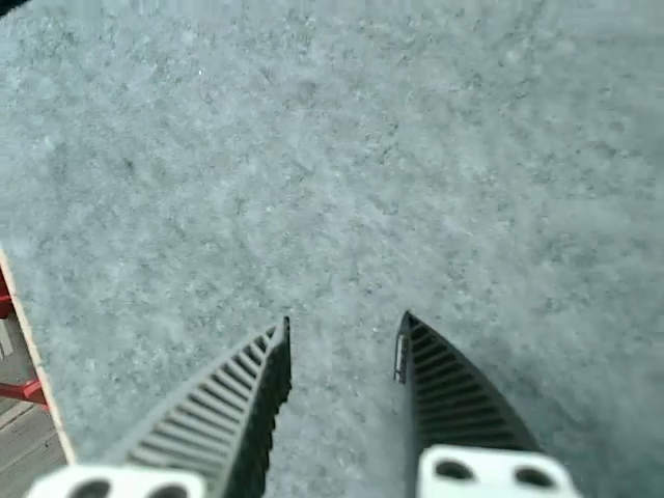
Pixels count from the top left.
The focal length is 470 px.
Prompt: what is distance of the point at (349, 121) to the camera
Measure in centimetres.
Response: That's 20.6 centimetres.

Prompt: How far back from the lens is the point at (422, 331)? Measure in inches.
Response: The depth is 4.8 inches.

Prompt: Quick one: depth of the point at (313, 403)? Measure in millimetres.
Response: Around 183 millimetres.

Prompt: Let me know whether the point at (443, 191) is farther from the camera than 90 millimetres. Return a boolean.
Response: true

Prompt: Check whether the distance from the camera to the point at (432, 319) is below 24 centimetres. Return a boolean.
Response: true

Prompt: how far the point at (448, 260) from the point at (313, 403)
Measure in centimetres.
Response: Roughly 7.6 centimetres in a straight line.

